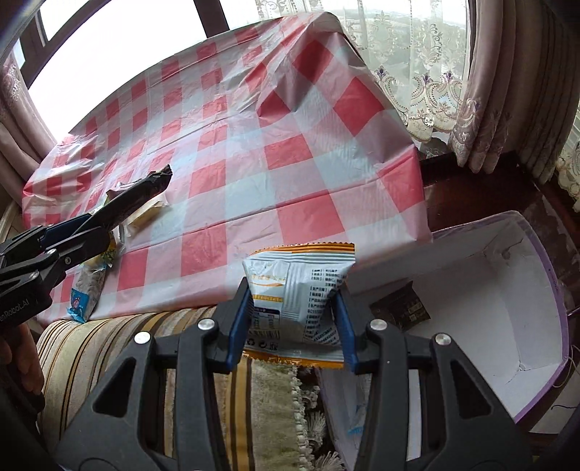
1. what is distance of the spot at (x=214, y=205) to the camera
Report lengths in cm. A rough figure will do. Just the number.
25
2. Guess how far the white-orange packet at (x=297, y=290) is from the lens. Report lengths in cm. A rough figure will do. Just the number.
10
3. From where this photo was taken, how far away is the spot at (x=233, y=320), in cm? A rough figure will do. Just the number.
8
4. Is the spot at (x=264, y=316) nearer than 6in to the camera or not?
yes
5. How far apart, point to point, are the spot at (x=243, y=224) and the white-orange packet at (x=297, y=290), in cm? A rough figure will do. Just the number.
14
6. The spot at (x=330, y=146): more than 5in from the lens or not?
yes
